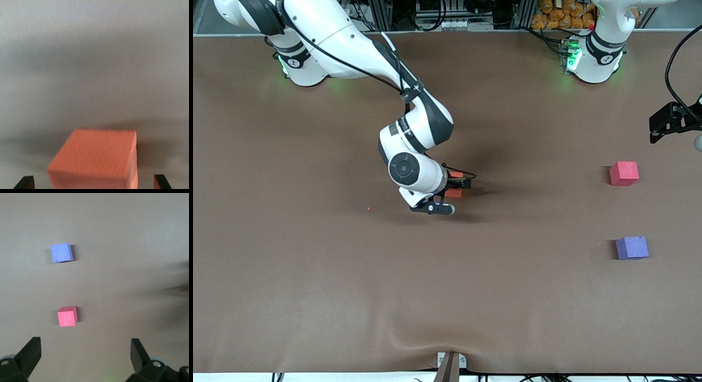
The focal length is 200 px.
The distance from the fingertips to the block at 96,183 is 2.3 centimetres.
